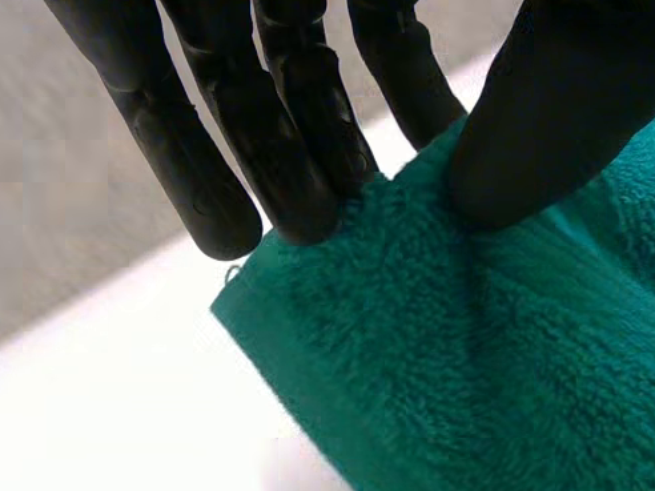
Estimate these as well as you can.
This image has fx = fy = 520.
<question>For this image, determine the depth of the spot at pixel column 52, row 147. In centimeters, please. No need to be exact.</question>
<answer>Roughly 61 cm from the viewpoint.</answer>
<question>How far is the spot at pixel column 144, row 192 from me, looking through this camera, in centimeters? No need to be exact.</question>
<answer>Maybe 66 cm.</answer>
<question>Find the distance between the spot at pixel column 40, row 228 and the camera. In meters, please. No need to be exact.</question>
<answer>The spot at pixel column 40, row 228 sits about 0.63 m away.</answer>
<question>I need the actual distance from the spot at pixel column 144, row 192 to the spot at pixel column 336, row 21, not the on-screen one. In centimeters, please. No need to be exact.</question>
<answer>It's about 33 cm.</answer>
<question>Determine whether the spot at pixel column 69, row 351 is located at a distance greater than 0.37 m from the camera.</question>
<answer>Yes</answer>
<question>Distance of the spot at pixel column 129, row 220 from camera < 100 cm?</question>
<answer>Yes</answer>
